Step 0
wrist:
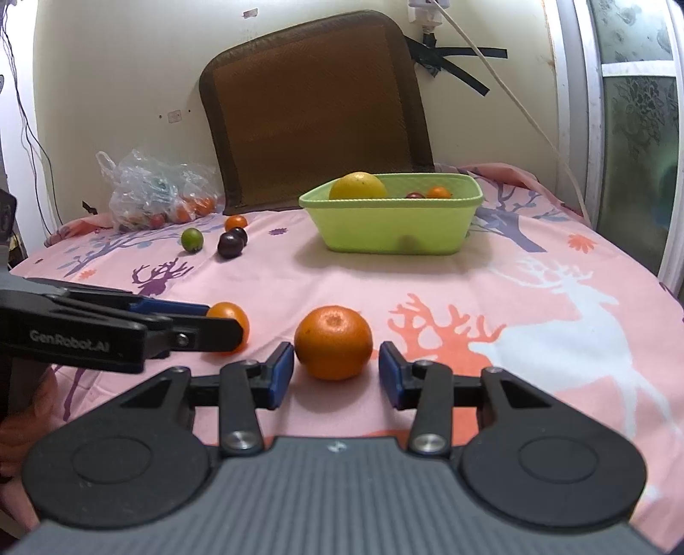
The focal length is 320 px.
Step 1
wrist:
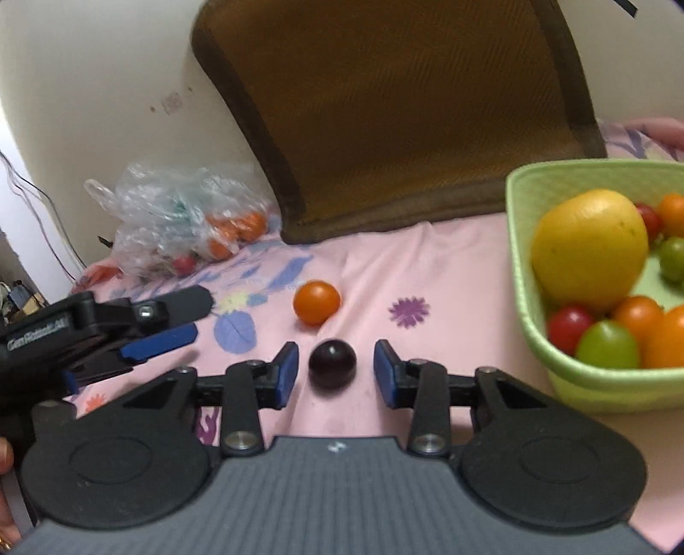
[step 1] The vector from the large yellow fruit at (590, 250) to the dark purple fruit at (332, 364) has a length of 13.3 cm.
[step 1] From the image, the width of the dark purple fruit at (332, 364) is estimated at 2.4 cm.
